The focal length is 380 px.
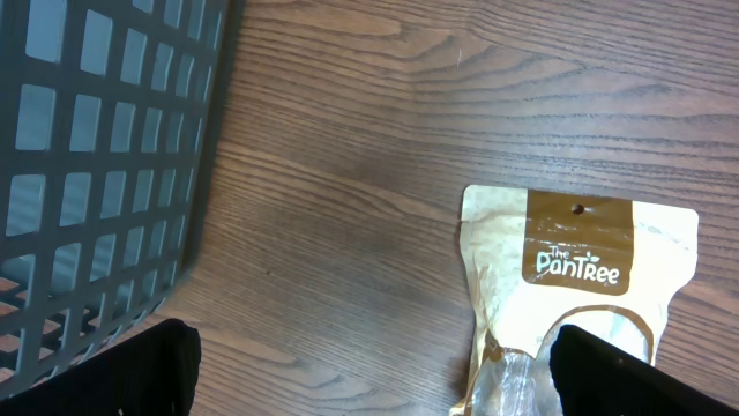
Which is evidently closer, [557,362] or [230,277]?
[557,362]

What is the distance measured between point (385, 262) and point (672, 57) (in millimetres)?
243

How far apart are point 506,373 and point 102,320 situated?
255 mm

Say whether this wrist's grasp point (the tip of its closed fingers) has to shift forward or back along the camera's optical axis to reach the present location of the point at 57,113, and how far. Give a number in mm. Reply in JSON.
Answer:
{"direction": "forward", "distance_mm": 60}

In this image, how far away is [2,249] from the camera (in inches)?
5.81

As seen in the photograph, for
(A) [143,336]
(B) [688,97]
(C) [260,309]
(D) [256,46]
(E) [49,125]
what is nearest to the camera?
(A) [143,336]

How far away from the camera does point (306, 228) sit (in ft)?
1.01

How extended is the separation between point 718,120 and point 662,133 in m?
0.03

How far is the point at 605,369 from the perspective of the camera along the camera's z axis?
2.94 inches

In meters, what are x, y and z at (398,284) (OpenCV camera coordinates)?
(0.022, 0.060, 0.299)

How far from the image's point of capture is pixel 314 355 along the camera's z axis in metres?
0.32

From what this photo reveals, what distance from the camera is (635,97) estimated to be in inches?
9.94

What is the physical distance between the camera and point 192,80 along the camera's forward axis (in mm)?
241

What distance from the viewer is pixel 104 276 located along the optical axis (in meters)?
0.21

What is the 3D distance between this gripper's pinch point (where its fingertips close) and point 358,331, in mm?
225

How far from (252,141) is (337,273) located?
130 millimetres

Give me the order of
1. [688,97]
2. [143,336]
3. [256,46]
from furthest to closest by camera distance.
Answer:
[256,46]
[688,97]
[143,336]

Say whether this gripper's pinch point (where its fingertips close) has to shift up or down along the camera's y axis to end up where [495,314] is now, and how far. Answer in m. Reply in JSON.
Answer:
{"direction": "down", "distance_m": 0.037}

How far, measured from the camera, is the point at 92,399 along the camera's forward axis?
0.06 metres

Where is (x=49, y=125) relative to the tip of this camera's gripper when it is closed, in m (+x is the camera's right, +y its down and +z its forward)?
(-0.132, -0.068, 0.058)

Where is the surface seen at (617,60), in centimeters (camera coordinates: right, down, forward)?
(16.7, -10.1, 25.2)

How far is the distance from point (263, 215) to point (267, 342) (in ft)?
0.37

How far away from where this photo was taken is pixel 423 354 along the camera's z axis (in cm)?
30.1

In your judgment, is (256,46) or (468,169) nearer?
(468,169)

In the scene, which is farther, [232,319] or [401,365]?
[232,319]

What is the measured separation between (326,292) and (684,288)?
261 millimetres

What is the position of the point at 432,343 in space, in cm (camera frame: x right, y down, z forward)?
(4.9, 10.7, 29.9)
